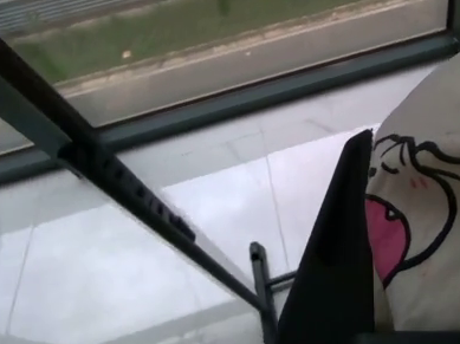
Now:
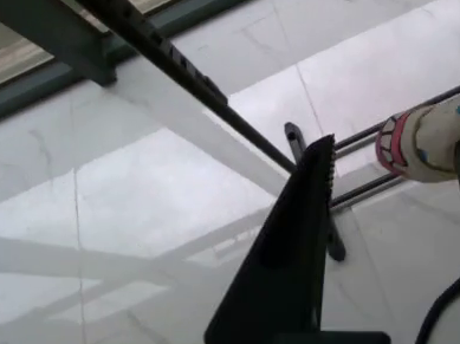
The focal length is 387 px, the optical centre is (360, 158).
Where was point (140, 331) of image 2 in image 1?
out of view
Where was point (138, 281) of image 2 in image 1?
out of view
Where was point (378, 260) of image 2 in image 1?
out of view
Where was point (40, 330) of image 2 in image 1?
out of view
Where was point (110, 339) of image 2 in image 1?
out of view
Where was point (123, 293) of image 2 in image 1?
out of view
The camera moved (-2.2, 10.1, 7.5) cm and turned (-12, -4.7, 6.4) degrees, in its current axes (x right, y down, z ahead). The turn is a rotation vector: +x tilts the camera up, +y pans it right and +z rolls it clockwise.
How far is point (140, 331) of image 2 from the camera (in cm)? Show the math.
Match in image 1: out of view, so can't triangulate
Depth ≈ 101.1 cm
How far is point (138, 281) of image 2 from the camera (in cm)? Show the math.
Match in image 1: out of view, so can't triangulate
Depth ≈ 106.2 cm
